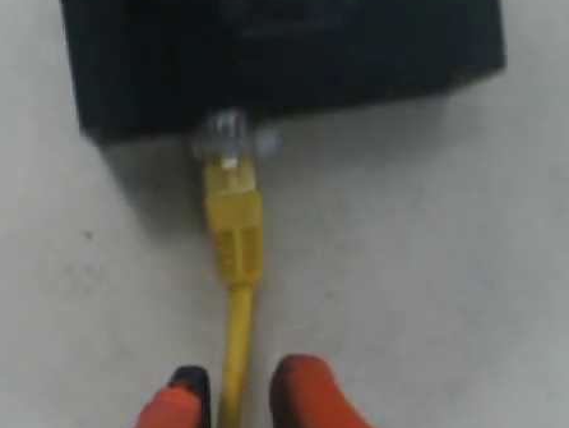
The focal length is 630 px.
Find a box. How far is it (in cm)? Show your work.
Position in the image: (281, 40)
Opposite edges: (69, 54), (504, 54)
Size in the image = 504 - 69 = 435 px
True size ≈ 8.6 cm
Distance from the camera = focal length × true size / size in the image = 630 × 8.6 / 435 = 12.5 cm
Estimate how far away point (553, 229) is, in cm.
15.4
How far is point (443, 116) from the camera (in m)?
0.150
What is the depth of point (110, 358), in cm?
14.3
